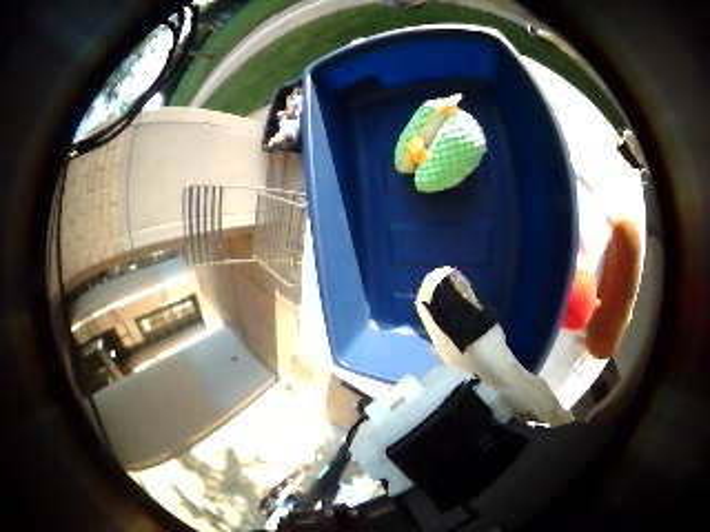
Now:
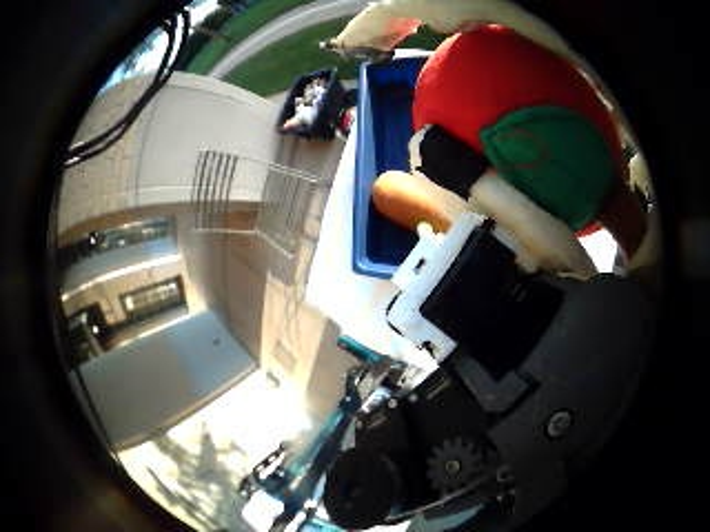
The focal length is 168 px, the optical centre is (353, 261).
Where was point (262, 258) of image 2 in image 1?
[268, 278]
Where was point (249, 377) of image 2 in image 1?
[269, 392]
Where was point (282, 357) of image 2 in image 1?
[300, 371]
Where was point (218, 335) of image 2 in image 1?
[236, 352]
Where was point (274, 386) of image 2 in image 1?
[294, 399]
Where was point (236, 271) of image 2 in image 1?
[245, 290]
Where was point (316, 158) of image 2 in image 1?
hidden
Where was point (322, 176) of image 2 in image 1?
hidden
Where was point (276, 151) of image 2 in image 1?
[265, 171]
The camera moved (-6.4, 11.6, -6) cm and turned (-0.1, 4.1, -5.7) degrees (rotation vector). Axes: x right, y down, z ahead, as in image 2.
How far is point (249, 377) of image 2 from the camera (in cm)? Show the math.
Same point in image 1: (269, 392)
Lens distortion: too large to triangulate
Depth by eye ≈ 230.9 cm
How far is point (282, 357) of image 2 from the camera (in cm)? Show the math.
Same point in image 1: (300, 371)
Lens distortion: too large to triangulate
Depth by eye ≈ 205.2 cm
